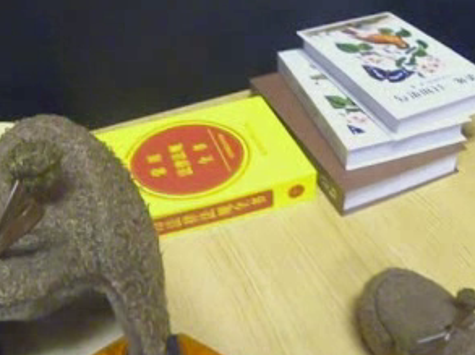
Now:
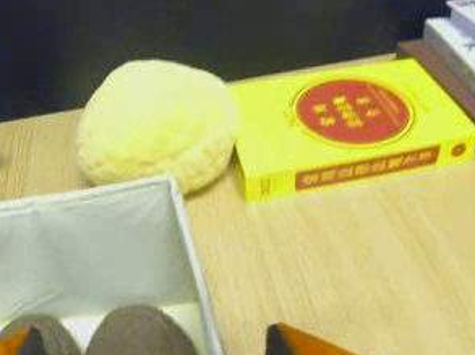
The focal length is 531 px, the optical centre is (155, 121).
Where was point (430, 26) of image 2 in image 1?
[282, 59]
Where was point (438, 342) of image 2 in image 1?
out of view
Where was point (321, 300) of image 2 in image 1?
hidden
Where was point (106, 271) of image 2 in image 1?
out of view
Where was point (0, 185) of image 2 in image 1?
out of view
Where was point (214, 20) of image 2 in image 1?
[64, 70]
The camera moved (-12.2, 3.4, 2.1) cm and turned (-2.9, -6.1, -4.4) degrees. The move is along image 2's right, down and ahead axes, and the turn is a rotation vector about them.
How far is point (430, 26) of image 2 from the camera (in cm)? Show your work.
In image 1: (282, 59)
Lens distortion: too large to triangulate
Estimated depth ≈ 64.1 cm
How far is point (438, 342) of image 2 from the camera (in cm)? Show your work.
In image 1: out of view, so can't triangulate
Estimated depth ≈ 33.3 cm
